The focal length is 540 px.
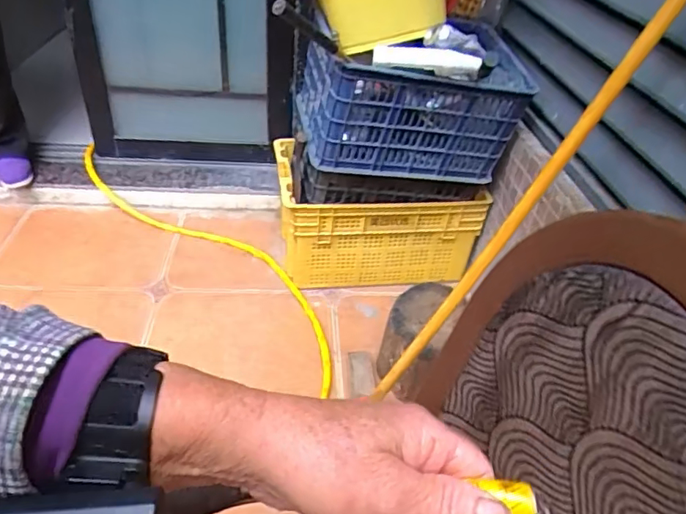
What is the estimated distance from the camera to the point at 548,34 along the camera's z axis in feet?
4.381

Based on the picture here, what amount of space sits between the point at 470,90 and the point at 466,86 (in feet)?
0.053

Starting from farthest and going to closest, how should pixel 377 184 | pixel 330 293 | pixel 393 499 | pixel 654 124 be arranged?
pixel 330 293, pixel 377 184, pixel 654 124, pixel 393 499

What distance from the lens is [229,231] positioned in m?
1.843

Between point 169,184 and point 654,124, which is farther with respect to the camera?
point 169,184

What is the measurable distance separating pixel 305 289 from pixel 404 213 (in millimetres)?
362

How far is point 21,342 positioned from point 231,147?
1814 mm

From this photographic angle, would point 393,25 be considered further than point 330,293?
No

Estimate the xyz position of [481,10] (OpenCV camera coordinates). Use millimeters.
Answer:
(353, -627, 1372)

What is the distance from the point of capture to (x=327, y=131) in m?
1.239

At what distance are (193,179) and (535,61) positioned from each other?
4.100 feet

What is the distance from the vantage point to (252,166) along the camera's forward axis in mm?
1999

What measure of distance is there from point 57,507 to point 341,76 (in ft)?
3.396

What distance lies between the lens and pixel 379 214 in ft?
4.690

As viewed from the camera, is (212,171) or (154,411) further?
(212,171)

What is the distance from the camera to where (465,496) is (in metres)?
0.252

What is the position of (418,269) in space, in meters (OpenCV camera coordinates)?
(0.218, 0.035, 1.552)

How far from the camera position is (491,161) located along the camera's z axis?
1315mm

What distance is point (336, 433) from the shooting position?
9.61 inches

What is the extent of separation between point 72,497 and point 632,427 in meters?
0.250

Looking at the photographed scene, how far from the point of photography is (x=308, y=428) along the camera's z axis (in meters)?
0.244

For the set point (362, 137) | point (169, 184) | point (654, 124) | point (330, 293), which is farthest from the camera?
point (169, 184)

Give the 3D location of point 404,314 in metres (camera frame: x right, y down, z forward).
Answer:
(0.140, 0.132, 1.237)
